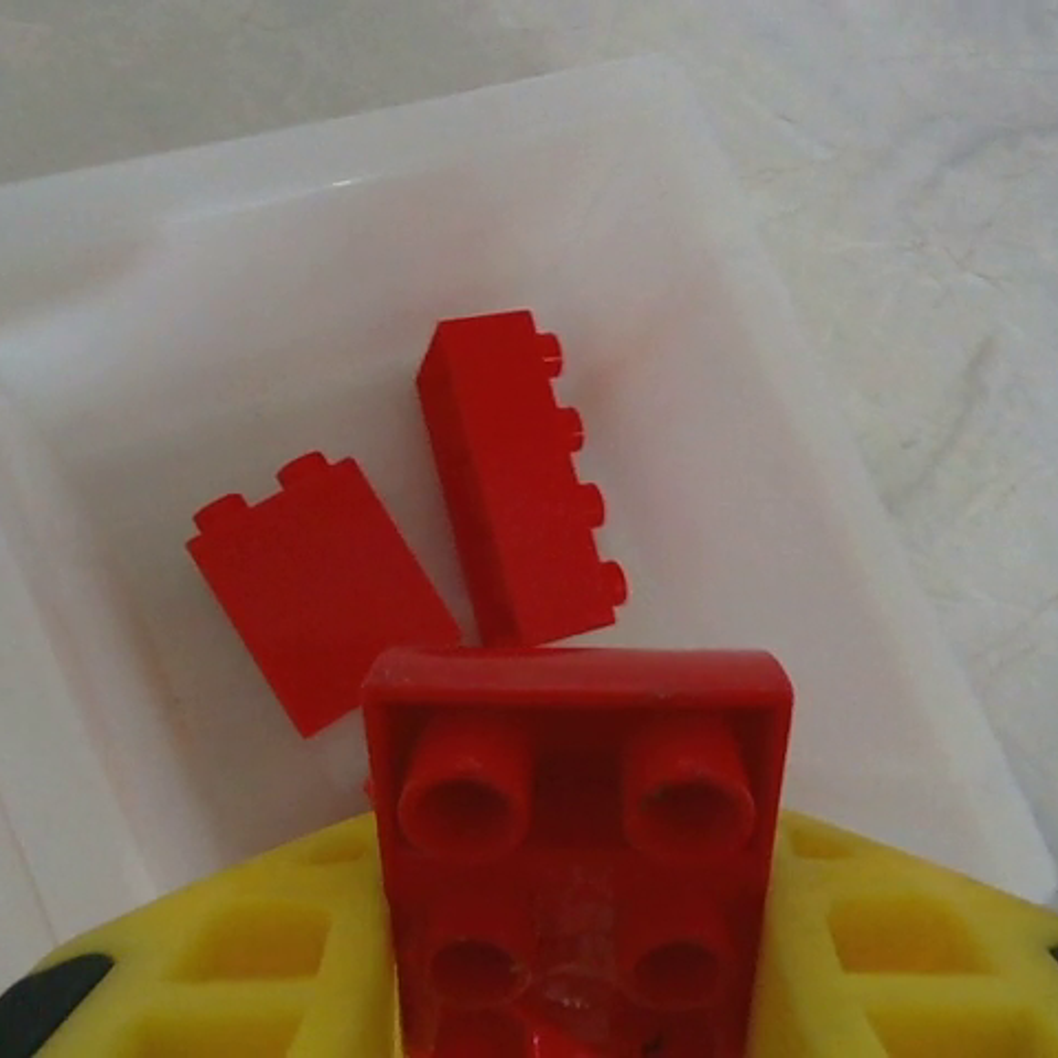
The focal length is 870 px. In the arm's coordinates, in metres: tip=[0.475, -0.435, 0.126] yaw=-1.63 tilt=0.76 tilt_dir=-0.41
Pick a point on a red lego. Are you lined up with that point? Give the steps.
Red lego: at (576, 803)
Spot straight below the gripper: (574, 859)
Gap right in the image ≈ -0.008 m
Gap up in the image ≈ 0.007 m
Image right, in the arm's axes = (cos(yaw), sin(yaw)) = (cos(-1.63), sin(-1.63)) = (-0.059, -0.998)
Image up, in the arm's axes = (-sin(yaw), cos(yaw)) = (0.998, -0.059)
Move = gap right * image right + gap up * image up = -0.008 * (-0.059, -0.998) + 0.007 * (0.998, -0.059) = (0.007, 0.008) m
Goal = tip + move = (0.475, -0.435) + (0.007, 0.008) = (0.482, -0.427) m
Length of the move = sqrt(0.007^2 + 0.008^2) = 0.011 m
Lined up (within 0.02 m)? 0.011 < 0.02, so yes
